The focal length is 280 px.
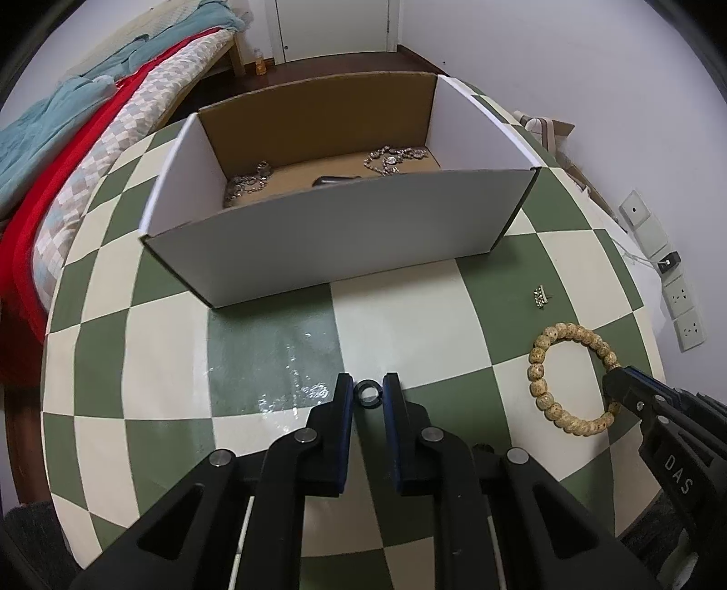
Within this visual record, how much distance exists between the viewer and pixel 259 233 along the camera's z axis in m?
0.103

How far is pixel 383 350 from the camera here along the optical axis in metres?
0.139

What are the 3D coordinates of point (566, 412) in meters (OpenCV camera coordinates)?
(0.113, 0.059, 0.119)

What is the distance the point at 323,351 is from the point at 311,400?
26mm

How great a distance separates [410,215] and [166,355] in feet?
0.516

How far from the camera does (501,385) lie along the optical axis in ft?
0.427

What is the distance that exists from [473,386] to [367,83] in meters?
0.202

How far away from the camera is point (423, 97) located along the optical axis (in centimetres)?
16.2

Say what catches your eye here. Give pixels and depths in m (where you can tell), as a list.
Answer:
- checkered table (257, 429): 0.122 m
- open box (336, 236): 0.119 m
- small black ring (367, 394)

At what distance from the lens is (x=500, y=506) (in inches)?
2.11

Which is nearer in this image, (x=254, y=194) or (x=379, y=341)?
(x=379, y=341)

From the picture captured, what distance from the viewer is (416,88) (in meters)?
0.154

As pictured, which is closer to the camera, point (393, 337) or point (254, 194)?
point (393, 337)

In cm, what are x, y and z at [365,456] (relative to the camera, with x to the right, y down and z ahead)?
(0.0, 7.0, 11.8)

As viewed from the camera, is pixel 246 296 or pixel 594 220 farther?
pixel 594 220

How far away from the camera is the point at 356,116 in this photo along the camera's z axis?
0.170 m

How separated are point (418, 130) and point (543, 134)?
0.627 metres

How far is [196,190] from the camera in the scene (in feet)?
0.435
